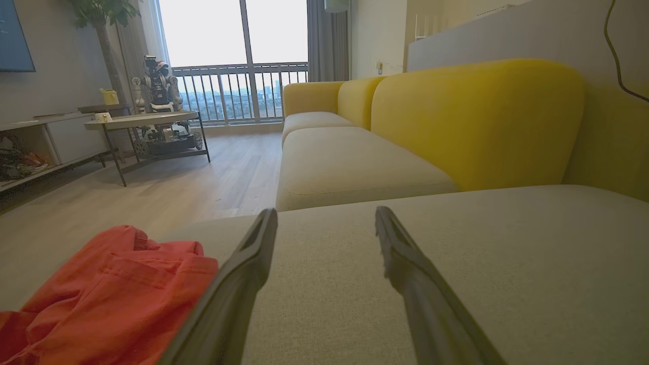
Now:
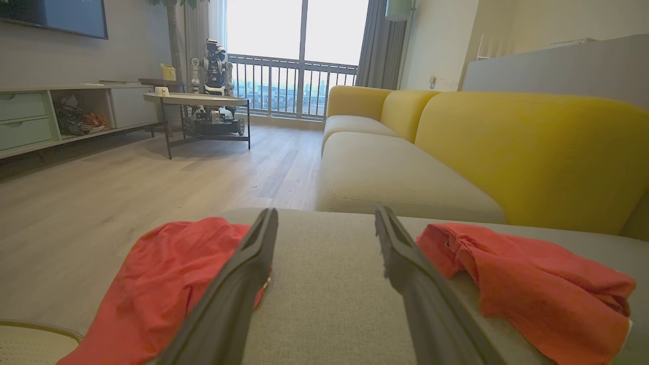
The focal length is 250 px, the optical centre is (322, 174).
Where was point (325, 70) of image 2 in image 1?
[275, 70]
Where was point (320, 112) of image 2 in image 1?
[279, 113]
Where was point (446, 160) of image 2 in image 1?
[399, 140]
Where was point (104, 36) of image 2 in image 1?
[32, 69]
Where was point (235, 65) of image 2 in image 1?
[181, 78]
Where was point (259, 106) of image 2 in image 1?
[215, 117]
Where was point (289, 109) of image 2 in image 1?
[246, 115]
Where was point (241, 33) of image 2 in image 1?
[182, 44]
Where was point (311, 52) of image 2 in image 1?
[258, 54]
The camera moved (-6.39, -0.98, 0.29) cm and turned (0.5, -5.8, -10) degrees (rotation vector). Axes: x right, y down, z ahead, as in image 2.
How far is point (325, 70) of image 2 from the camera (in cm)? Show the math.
Same point in image 1: (275, 70)
Lens distortion: small
Without the rotation = (275, 70) rotated by (-0.5, 5.8, 10) degrees = (319, 69)
Shift in x = 319 - 325 = -6 px, too small to triangulate
Depth by eye ≈ 328.1 cm
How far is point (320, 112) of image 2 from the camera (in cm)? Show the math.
Same point in image 1: (279, 113)
Lens distortion: small
Without the rotation = (279, 113) rotated by (-0.5, 5.8, 10) degrees = (315, 112)
Shift in x = 315 - 320 = -5 px, too small to triangulate
Depth by eye ≈ 345.6 cm
